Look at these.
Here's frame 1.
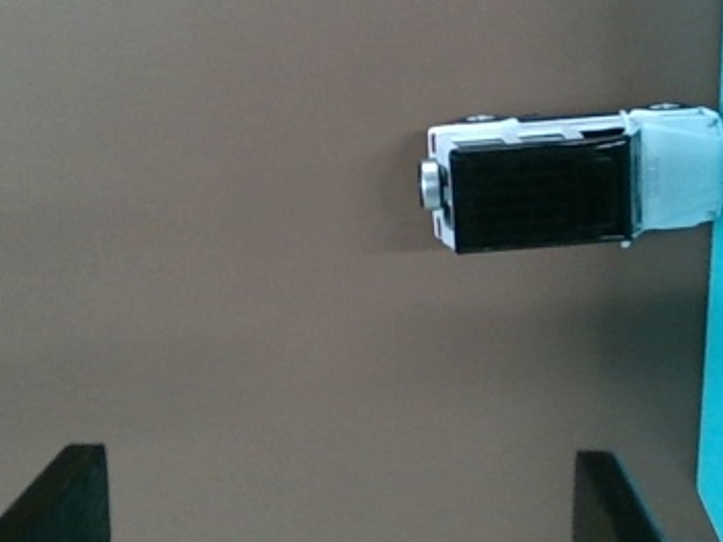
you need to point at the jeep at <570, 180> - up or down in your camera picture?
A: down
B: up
B
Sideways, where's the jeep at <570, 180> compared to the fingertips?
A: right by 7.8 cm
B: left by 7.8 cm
A
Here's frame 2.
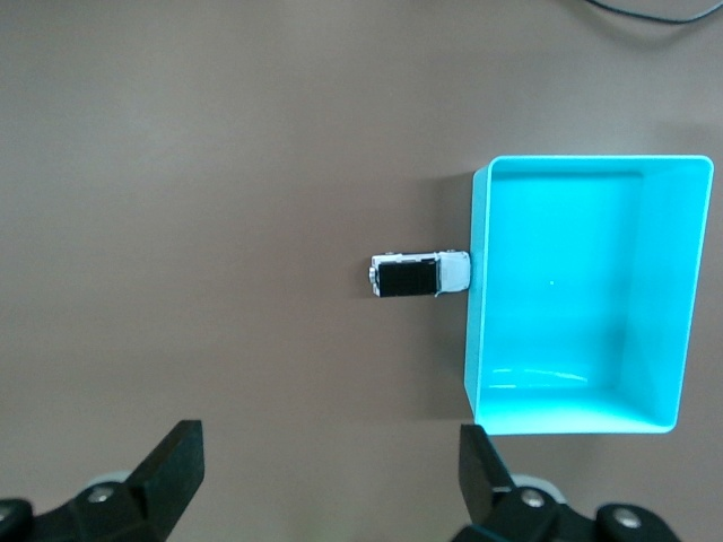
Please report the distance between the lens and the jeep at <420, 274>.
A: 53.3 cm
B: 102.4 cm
A
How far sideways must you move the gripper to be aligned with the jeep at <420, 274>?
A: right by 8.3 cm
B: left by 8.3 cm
A
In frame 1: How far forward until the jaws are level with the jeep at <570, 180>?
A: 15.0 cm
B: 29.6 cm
A
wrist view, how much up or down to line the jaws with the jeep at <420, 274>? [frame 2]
up by 1.5 cm
